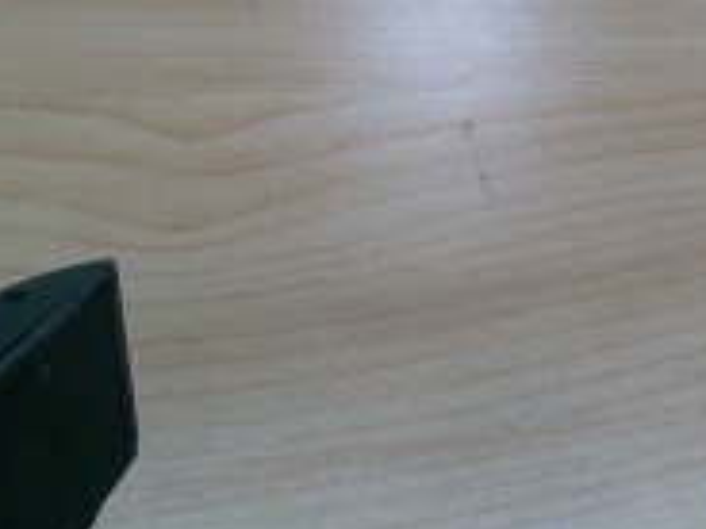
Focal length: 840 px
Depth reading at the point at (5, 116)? 0.178 m.
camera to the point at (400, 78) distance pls It's about 0.192 m away.
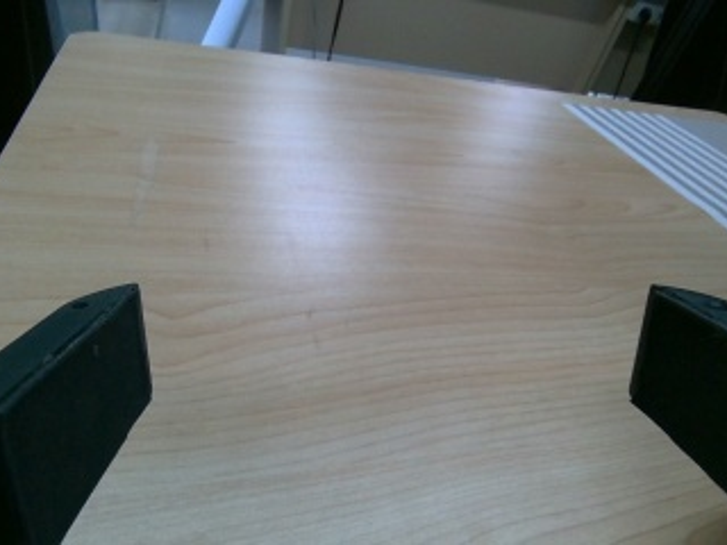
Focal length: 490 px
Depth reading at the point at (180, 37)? 2.378 m.
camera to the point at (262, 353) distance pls It's about 0.198 m away.
